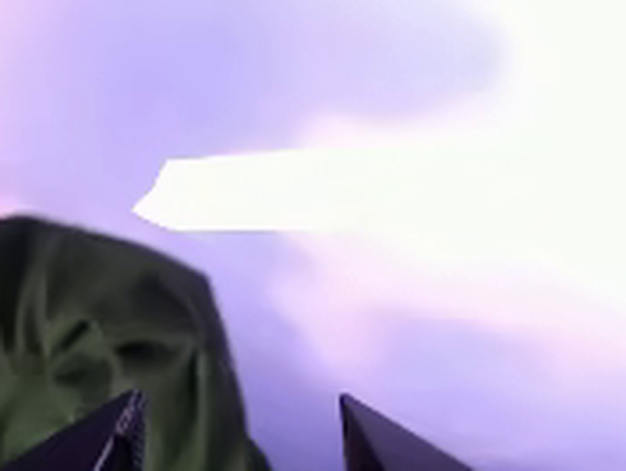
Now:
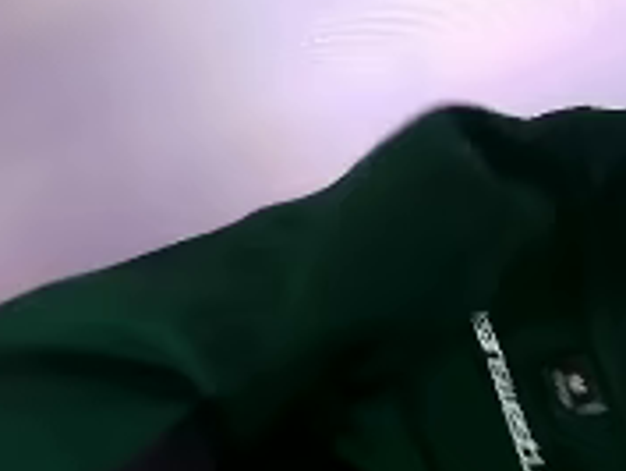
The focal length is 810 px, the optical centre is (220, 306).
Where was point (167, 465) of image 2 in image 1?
on the gripper
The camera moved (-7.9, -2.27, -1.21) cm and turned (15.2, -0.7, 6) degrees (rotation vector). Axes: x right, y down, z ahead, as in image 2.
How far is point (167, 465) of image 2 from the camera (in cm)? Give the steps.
Match in image 1: it moves with the camera, so can't triangulate
Depth by eye: about 12.4 cm
